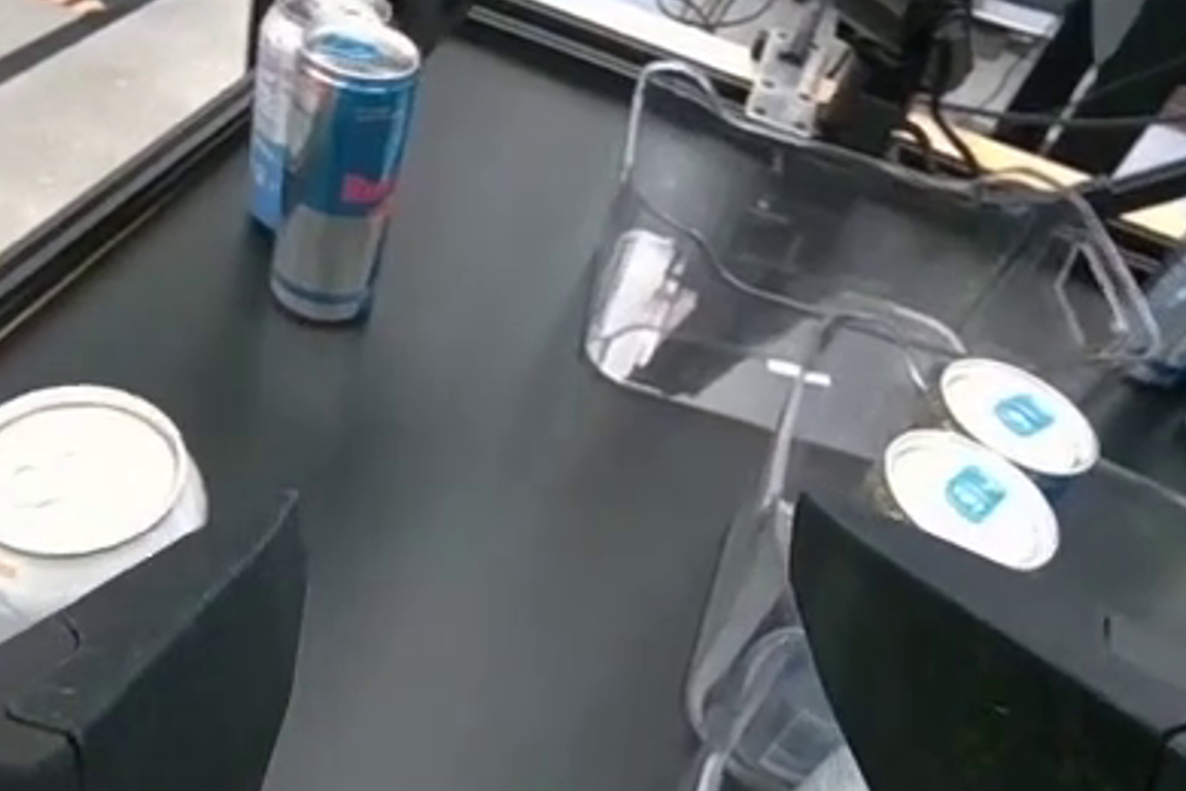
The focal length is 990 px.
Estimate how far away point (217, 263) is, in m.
0.511
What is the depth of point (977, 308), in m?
0.614
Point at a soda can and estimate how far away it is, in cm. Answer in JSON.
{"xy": [357, 56], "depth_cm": 41.5}
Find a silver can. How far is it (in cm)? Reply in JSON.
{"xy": [74, 497], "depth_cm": 24.2}
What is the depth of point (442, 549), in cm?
41.0
